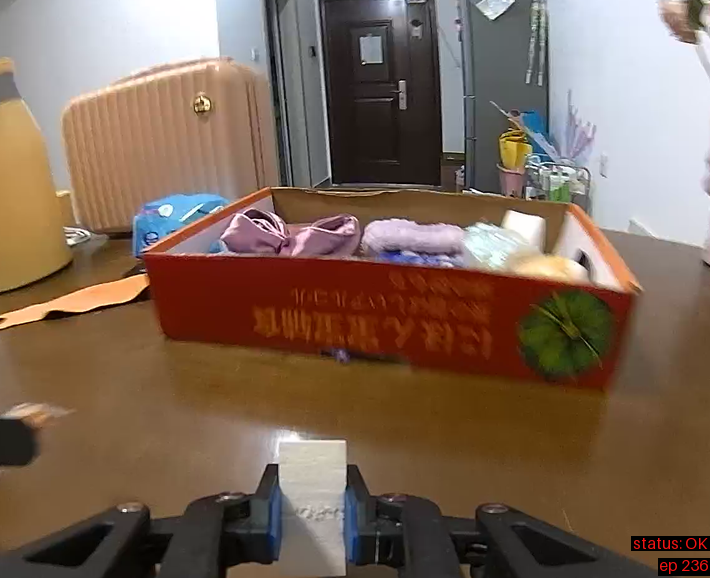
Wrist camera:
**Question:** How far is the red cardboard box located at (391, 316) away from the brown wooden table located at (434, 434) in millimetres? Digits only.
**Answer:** 77

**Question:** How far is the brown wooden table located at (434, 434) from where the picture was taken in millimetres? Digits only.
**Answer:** 230

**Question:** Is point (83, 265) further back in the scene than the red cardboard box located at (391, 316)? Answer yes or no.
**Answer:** Yes.

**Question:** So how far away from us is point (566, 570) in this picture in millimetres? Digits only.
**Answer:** 58

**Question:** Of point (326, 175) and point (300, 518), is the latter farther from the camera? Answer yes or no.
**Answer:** No.

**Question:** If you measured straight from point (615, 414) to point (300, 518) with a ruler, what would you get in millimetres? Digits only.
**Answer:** 214

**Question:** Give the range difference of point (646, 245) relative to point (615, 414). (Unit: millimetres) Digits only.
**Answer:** 320

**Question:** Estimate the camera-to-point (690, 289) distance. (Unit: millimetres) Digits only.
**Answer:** 418

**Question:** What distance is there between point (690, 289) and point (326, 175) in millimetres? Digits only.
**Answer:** 4644

